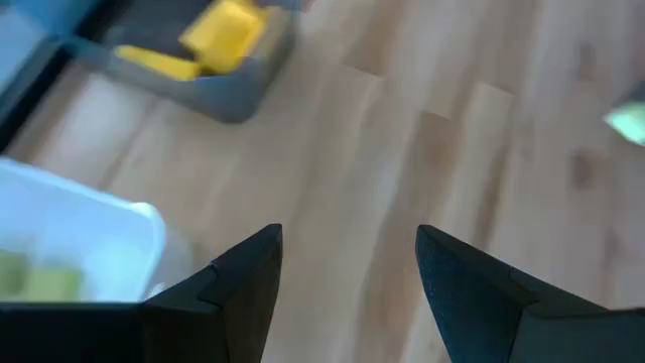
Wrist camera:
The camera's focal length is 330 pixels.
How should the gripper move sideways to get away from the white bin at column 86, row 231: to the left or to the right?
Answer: right
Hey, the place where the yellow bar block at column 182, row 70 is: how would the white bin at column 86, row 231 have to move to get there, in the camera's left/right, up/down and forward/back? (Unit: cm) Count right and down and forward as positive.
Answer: [+6.5, -13.4, +2.6]
